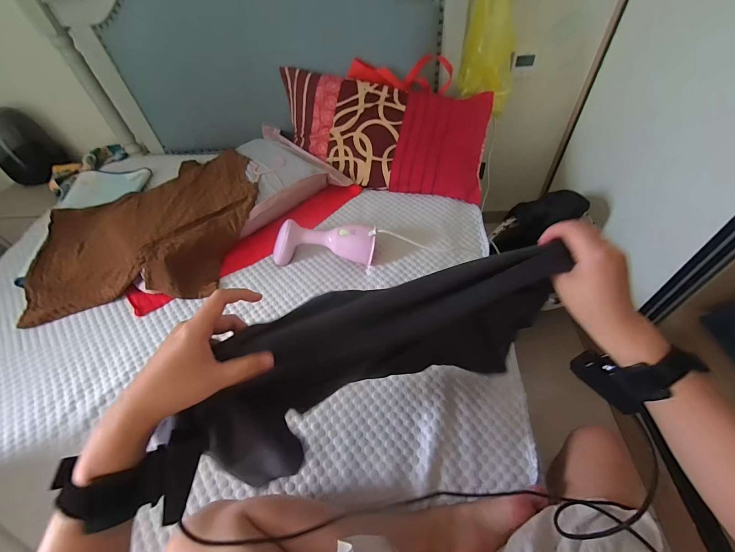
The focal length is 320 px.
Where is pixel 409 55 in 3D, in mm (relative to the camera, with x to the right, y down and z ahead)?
(132, -689, 990)

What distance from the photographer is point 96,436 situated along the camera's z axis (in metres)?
0.238

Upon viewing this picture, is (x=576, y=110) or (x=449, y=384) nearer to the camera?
(x=449, y=384)

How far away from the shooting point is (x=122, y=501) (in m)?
0.246

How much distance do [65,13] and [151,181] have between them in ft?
1.756

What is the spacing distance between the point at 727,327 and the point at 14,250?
2022 mm

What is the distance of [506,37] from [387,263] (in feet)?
2.334

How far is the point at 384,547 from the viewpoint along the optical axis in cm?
43.0

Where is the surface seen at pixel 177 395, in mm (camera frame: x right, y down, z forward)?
(-157, 99, 262)

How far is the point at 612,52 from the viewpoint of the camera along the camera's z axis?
3.199ft

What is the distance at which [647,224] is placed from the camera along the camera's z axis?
1.012 meters

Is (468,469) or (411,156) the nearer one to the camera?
(468,469)

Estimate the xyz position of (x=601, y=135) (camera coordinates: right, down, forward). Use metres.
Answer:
(0.779, -0.469, 1.059)

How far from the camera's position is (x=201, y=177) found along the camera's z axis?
3.289ft

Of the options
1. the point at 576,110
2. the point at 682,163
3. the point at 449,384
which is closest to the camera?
the point at 449,384

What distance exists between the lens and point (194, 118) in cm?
125.5

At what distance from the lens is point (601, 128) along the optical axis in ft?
3.448

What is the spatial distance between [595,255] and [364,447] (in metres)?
0.481

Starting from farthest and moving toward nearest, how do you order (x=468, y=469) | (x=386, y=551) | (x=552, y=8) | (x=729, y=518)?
1. (x=552, y=8)
2. (x=468, y=469)
3. (x=386, y=551)
4. (x=729, y=518)

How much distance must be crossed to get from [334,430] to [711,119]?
108.9cm

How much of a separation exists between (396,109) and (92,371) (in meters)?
1.028

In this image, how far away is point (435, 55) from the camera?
96.8 cm

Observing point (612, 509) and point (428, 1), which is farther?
point (428, 1)
